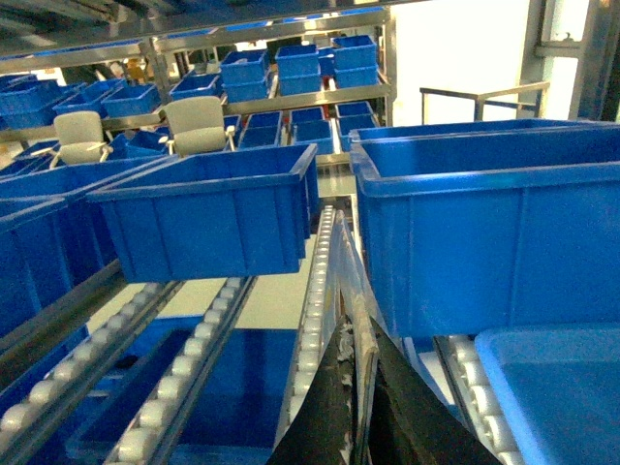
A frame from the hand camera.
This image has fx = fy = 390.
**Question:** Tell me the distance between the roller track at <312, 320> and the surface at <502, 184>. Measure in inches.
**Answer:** About 11.5 inches.

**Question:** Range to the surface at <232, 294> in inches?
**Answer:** It's 24.7 inches away.

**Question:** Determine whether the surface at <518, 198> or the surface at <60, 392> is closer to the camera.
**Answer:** The surface at <518, 198> sits closer.

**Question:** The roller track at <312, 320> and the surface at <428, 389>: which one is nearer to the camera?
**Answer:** The surface at <428, 389>, by the look of it.

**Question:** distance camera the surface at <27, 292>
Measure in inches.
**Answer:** Maybe 22.1 inches.

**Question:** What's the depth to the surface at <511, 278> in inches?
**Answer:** 15.0 inches from the camera.

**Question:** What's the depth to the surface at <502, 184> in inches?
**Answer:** Close to 13.2 inches.

